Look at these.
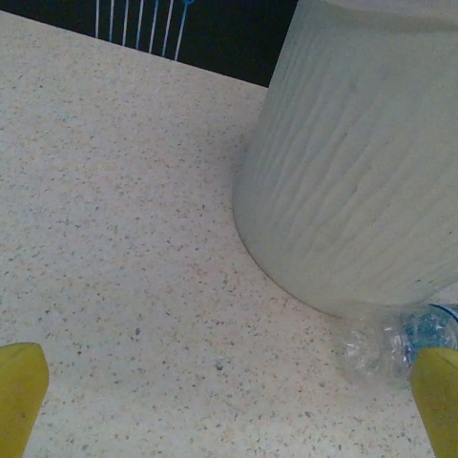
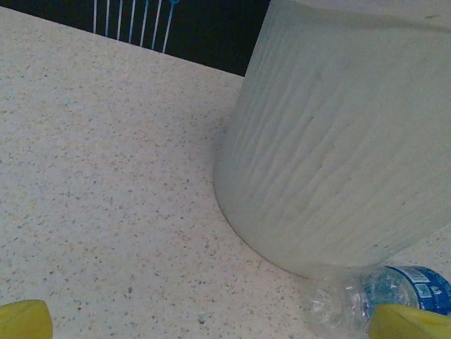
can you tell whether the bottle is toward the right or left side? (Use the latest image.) right
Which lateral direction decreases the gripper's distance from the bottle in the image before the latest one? right
